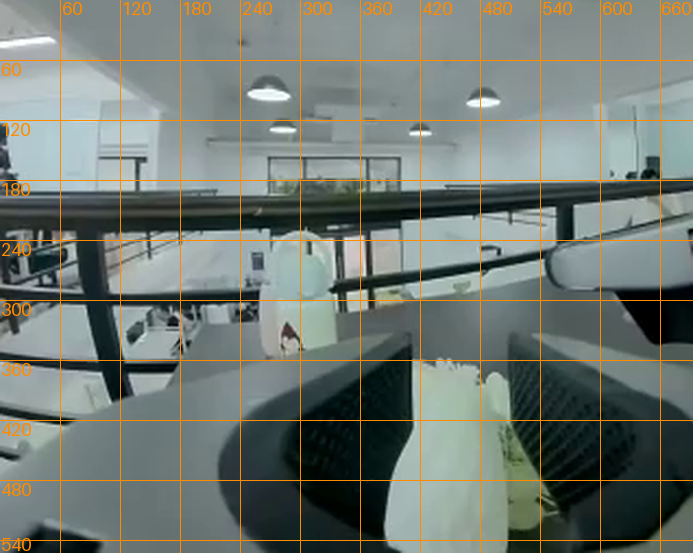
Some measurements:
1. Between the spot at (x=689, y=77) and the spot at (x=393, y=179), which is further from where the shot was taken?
spot at (x=393, y=179)
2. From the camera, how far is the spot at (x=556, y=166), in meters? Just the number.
4.36
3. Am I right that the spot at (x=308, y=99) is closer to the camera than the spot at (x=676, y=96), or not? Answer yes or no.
no
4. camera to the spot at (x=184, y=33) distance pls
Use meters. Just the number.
3.72
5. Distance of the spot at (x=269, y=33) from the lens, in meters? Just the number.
4.01
